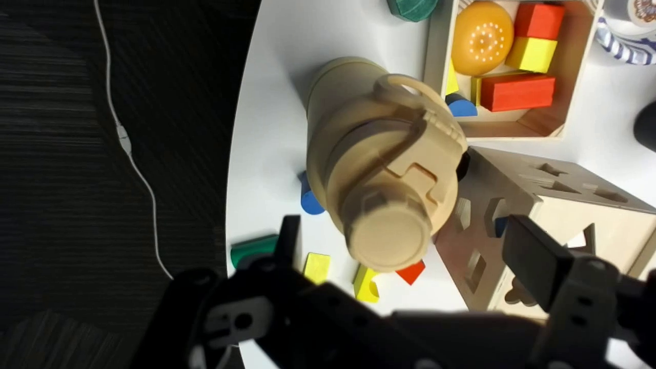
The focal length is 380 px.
nearer of point column 507, row 307 and point column 361, row 235: Point column 361, row 235
measured depth of point column 87, row 37: 105.7 cm
deeper of point column 299, row 64 and point column 494, row 341: Point column 299, row 64
